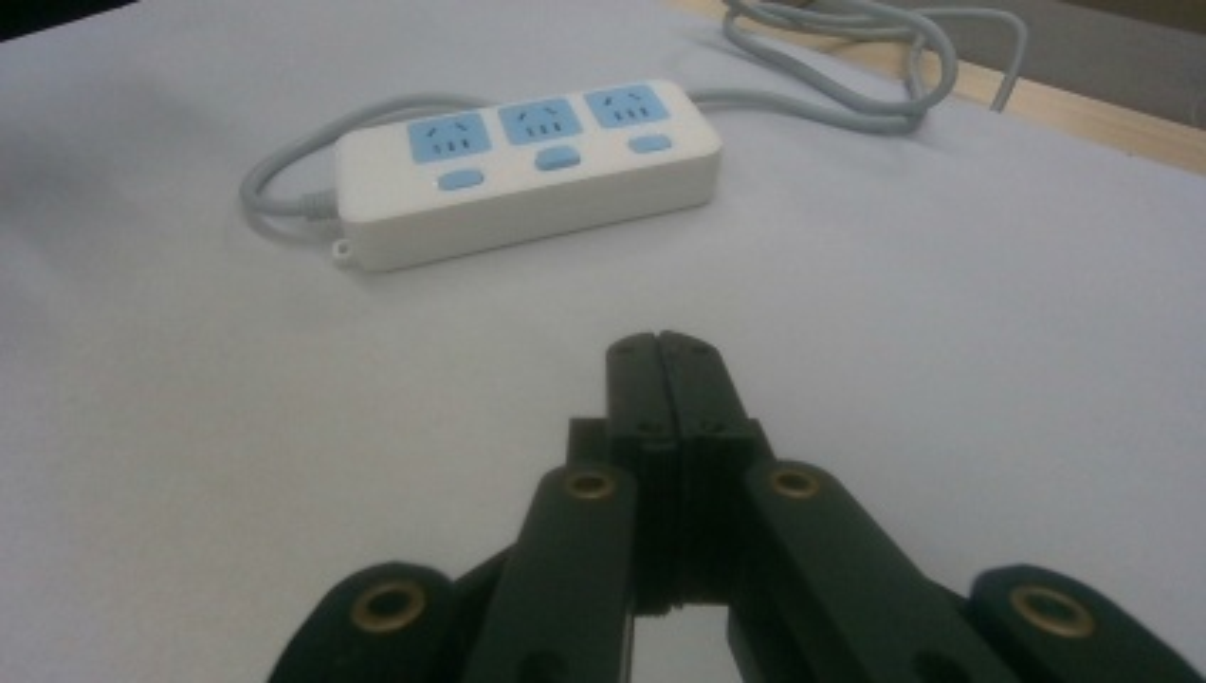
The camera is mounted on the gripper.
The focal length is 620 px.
camera depth of the power strip at pixel column 496, row 177: 0.256 m.
the power strip at pixel column 496, row 177 measured length: 0.163 m.
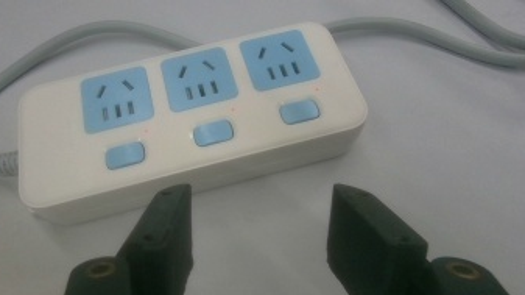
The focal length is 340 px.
camera depth of the power strip at pixel column 218, row 113: 0.159 m.
